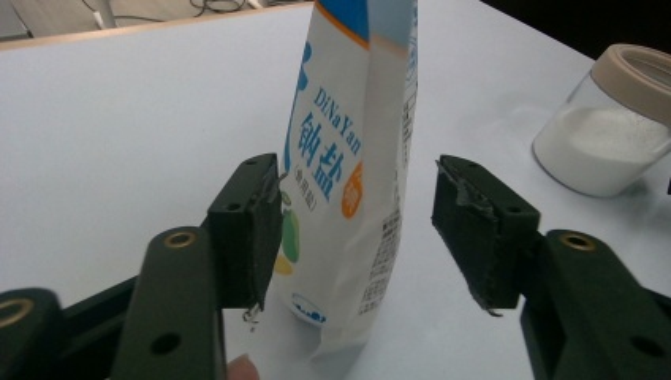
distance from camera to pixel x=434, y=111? 32.3 cm
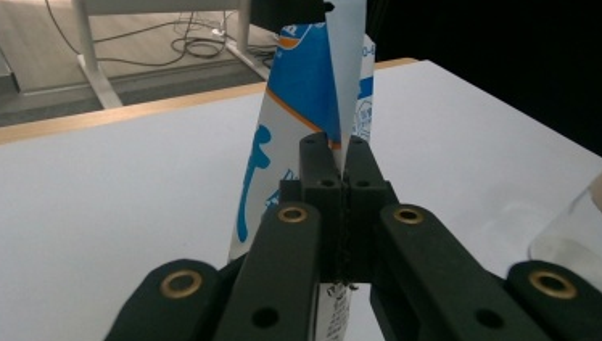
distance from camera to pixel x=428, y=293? 5.5 cm
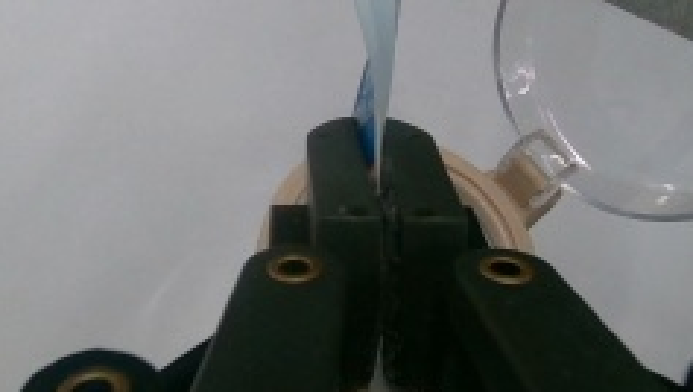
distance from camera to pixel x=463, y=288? 7.5 cm
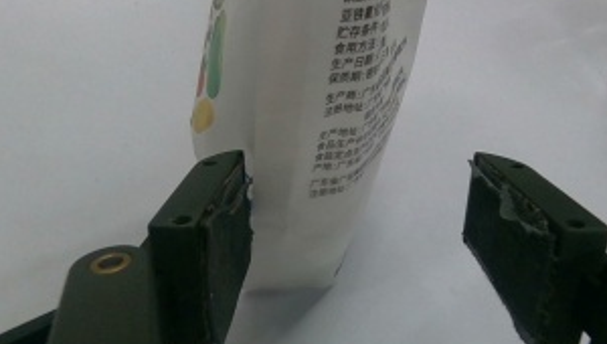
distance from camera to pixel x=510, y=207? 8.7 cm
